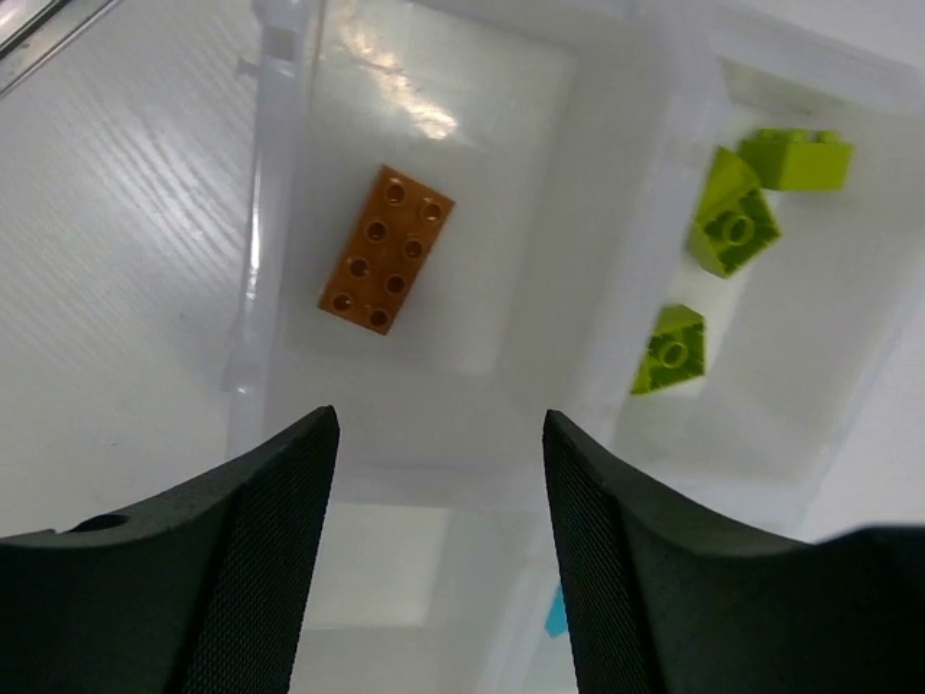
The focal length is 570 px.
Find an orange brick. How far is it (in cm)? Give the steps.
Position in the image: (386, 249)
Opposite edges: (350, 321), (419, 183)
Size in the image = √((419 - 350)² + (321 - 183)²) = 154 px
Real size ≈ 6.3 cm
Distance = focal length × real size / size in the image = 570 × 6.3 / 154 = 23.3 cm
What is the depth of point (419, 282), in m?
0.248
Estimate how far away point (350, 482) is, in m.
0.194
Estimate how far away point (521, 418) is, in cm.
23.6
